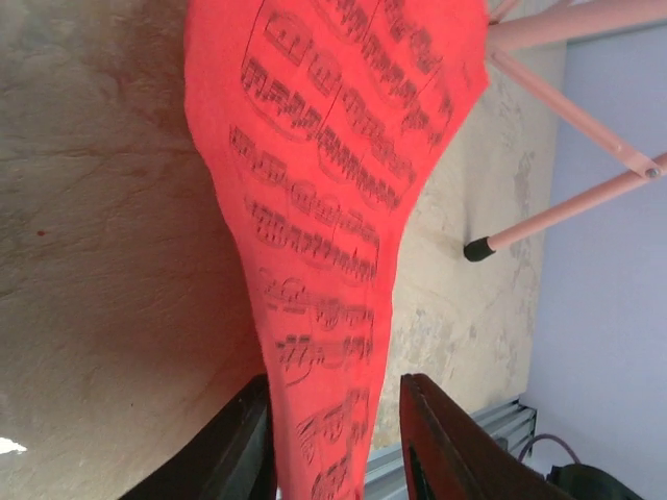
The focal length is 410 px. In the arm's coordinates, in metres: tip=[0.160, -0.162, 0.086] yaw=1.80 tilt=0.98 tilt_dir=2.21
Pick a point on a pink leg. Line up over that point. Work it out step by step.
Pink leg: at (628, 181)
Going straight down, the gripper lands at: (156, 335)
Gap right in the image ~ 0.275 m
Gap up in the image ~ 0.059 m
Image right, in the arm's axes = (cos(yaw), sin(yaw)) = (cos(1.80), sin(1.80)) = (-0.227, 0.974)
Image up, in the arm's axes = (-sin(yaw), cos(yaw)) = (-0.974, -0.227)
Move = gap right * image right + gap up * image up = 0.275 * (-0.227, 0.974) + 0.059 * (-0.974, -0.227) = (-0.120, 0.254) m
New position = tip + move = (0.160, -0.162) + (-0.120, 0.254) = (0.040, 0.092) m
Distance to move = sqrt((-0.120)**2 + 0.254**2) = 0.281 m
Lined up before the move (within 0.02 m)? 0.281 >= 0.02, so no
